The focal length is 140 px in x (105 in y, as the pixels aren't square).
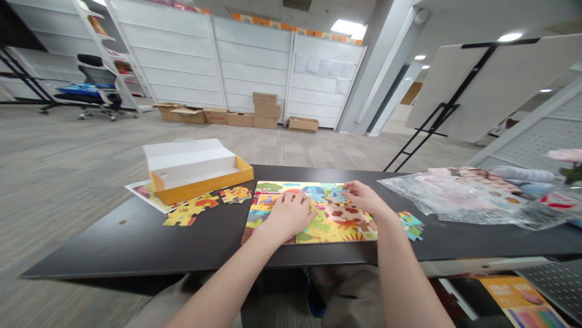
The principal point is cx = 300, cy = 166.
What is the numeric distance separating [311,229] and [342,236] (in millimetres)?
70

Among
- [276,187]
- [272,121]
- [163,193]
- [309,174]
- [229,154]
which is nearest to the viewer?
[163,193]

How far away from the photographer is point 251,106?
2380mm

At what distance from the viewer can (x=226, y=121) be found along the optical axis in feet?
8.528

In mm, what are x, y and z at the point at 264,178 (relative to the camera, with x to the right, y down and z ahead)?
(-360, 162, 1415)

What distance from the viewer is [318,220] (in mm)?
340

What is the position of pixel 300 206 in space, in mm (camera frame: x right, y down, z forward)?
(2, 120, 322)

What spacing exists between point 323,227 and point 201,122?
3.014 metres

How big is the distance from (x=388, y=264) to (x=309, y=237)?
0.485ft

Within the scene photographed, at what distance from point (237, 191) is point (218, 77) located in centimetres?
285.9

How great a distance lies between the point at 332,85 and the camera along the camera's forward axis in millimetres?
2473

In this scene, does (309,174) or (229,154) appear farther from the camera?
(309,174)

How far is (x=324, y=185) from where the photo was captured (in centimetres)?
47.7

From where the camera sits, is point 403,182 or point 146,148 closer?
point 146,148

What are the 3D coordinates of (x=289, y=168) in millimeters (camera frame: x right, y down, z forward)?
(-117, 36, 1522)

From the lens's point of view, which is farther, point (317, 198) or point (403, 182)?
point (403, 182)

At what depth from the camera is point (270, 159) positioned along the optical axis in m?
1.665

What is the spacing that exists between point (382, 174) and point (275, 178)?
100.0cm

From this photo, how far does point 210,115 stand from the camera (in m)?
2.540

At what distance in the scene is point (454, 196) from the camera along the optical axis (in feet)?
1.513

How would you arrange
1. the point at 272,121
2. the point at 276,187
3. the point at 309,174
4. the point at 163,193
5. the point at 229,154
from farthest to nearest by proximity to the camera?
1. the point at 272,121
2. the point at 309,174
3. the point at 229,154
4. the point at 276,187
5. the point at 163,193

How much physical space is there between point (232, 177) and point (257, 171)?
0.984 meters

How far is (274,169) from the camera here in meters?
1.458
